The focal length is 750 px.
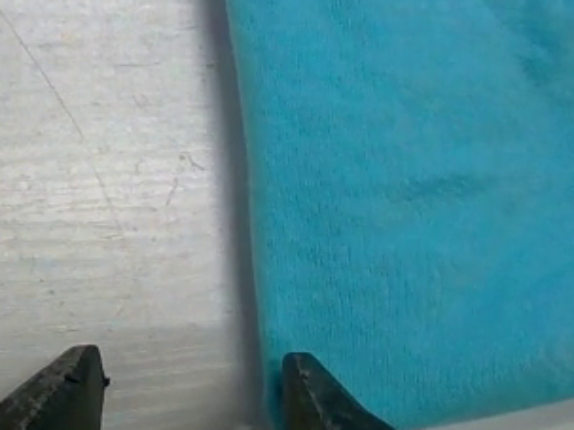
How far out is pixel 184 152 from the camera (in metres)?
0.161

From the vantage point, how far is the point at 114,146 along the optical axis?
155mm

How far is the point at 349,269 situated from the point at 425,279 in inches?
0.74

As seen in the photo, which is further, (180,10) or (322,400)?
(180,10)

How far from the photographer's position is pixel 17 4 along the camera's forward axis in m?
0.152

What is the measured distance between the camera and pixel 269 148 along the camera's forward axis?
0.163m

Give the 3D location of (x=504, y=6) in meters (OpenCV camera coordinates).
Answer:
(0.052, -0.050, 0.190)

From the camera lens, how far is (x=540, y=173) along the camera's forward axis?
190mm

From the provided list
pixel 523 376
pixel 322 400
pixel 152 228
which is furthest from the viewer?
pixel 523 376

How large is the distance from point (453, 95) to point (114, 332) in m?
0.096

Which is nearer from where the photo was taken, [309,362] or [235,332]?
[309,362]

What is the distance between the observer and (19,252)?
144 mm

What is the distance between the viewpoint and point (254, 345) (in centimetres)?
16.1

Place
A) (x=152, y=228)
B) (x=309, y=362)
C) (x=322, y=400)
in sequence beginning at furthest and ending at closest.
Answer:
1. (x=152, y=228)
2. (x=309, y=362)
3. (x=322, y=400)

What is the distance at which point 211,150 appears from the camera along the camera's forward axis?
164 millimetres

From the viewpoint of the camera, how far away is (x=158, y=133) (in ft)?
0.524

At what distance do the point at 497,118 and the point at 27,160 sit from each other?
110 millimetres

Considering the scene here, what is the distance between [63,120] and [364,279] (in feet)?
0.239

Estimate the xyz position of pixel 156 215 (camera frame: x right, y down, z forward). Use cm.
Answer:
(-2.8, 0.0, 15.7)

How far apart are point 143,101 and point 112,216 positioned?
2.6 centimetres

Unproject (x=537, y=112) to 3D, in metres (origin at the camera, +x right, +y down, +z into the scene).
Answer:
(0.061, -0.025, 0.192)

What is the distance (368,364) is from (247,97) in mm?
64
